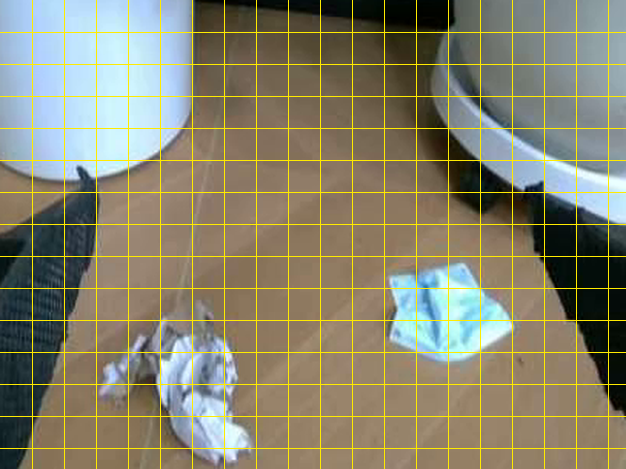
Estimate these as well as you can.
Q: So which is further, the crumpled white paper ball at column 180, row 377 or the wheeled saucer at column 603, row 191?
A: My answer is the wheeled saucer.
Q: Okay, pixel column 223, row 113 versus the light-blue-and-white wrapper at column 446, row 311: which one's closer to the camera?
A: the light-blue-and-white wrapper at column 446, row 311
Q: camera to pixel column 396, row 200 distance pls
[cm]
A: Its depth is about 74.9 centimeters.
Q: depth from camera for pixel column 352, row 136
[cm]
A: Pixel column 352, row 136 sits about 82.5 centimeters away.
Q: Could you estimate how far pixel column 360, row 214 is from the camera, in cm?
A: That's 72.1 centimeters.
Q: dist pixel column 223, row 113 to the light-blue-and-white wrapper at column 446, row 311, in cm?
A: Around 42.6 centimeters, point to point.
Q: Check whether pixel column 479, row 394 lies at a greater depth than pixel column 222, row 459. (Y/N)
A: Y.
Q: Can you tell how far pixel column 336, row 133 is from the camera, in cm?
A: Roughly 82.3 centimeters from the viewpoint.
